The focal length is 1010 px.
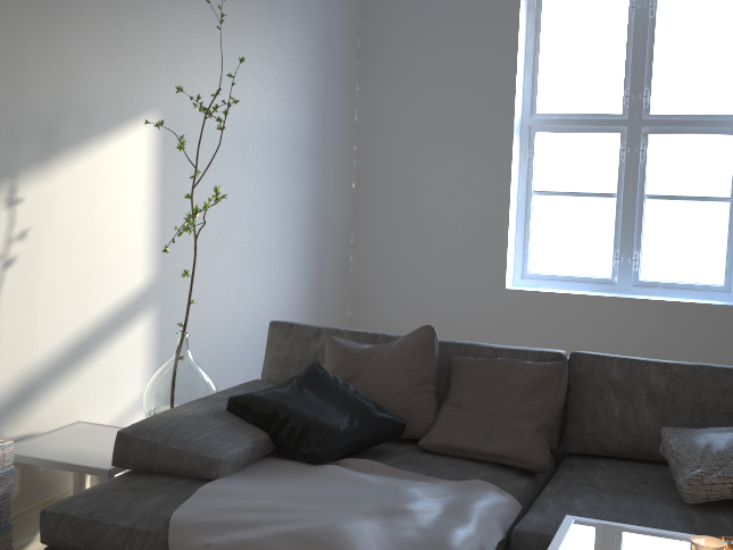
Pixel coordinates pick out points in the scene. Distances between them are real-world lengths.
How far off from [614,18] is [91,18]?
319 cm

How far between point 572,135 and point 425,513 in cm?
362

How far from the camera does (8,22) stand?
3.06 metres

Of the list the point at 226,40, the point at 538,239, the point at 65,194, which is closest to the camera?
the point at 65,194

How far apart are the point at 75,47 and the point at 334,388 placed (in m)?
1.45

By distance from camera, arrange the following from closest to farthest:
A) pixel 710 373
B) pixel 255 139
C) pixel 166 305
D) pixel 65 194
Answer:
pixel 710 373, pixel 65 194, pixel 166 305, pixel 255 139

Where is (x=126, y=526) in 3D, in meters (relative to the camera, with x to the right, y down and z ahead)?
(-0.58, 0.61, 2.42)

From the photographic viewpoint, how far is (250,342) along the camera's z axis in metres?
4.79

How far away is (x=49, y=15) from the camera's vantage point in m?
3.24

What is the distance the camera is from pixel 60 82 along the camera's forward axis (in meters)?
3.32

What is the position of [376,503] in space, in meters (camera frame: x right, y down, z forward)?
(0.03, 0.58, 2.56)

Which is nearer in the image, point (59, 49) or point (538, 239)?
point (59, 49)

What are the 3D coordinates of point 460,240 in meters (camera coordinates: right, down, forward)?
(0.53, -0.20, 5.73)

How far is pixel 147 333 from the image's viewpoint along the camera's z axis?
3.92m

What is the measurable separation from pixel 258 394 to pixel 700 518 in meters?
1.29

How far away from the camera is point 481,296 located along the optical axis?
18.7 ft

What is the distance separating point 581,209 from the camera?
5.74 metres

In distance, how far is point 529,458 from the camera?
302 cm

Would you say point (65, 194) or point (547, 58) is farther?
point (547, 58)

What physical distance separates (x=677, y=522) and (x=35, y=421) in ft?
6.65

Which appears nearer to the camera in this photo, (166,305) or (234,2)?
(166,305)

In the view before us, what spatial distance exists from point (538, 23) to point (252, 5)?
6.14 feet

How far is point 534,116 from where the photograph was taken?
5.76m
